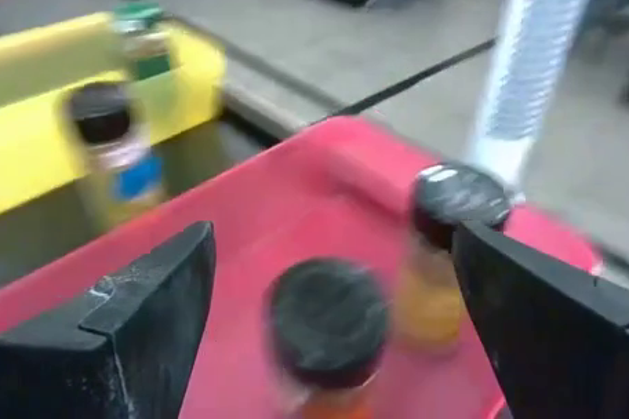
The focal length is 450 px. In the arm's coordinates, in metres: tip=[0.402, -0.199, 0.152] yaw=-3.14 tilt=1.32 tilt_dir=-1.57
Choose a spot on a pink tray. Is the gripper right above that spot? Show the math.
Pink tray: pixel (276, 221)
Spot straight below the gripper: (336, 372)
Gap right in the picture ≈ -0.031 m
Gap up in the picture ≈ 0.162 m
Picture right, in the arm's axes = (cos(yaw), sin(yaw)) = (cos(-3.14), sin(-3.14)) = (-1.000, -0.002)
Picture up, in the arm's axes = (-sin(yaw), cos(yaw)) = (0.002, -1.000)
Move = gap right × picture right + gap up × picture up = -0.031 × (-1.000, -0.002) + 0.162 × (0.002, -1.000) = (0.031, -0.162) m
Goal = tip + move = (0.402, -0.199) + (0.031, -0.162) = (0.433, -0.361) m
Distance to move = √(0.031² + (-0.162)²) = 0.165 m
Lined up (within 0.02 m)? 0.165 ≥ 0.02, so no
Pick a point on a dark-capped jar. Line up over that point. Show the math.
Dark-capped jar: pixel (326, 328)
Spot straight below the gripper: (336, 372)
Gap right in the picture ≈ -0.003 m
Gap up in the picture ≈ 0.016 m
Picture right, in the arm's axes = (cos(yaw), sin(yaw)) = (cos(-3.14), sin(-3.14)) = (-1.000, -0.002)
Picture up, in the arm's axes = (-sin(yaw), cos(yaw)) = (0.002, -1.000)
Move = gap right × picture right + gap up × picture up = -0.003 × (-1.000, -0.002) + 0.016 × (0.002, -1.000) = (0.003, -0.016) m
Goal = tip + move = (0.402, -0.199) + (0.003, -0.016) = (0.405, -0.215) m
Distance to move = √(0.003² + (-0.016)²) = 0.016 m
Lined up already (within 0.02 m)? 0.016 < 0.02, so yes
